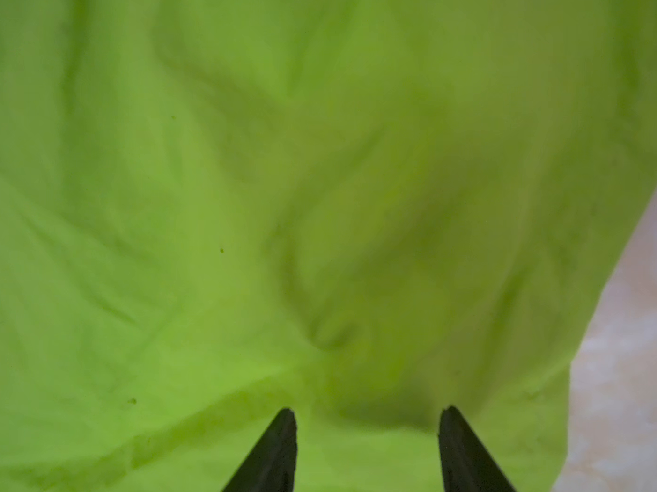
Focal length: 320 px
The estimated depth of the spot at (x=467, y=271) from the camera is 112 millimeters.
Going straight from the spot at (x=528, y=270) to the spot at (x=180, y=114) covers 132 millimeters.
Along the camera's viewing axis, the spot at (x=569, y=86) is 94 millimeters out.
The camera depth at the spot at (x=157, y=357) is 136 millimeters.
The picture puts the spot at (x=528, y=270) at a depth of 109 millimeters.
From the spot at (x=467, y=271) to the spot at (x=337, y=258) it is 49 millimeters.
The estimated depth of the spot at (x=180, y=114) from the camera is 110 millimeters.
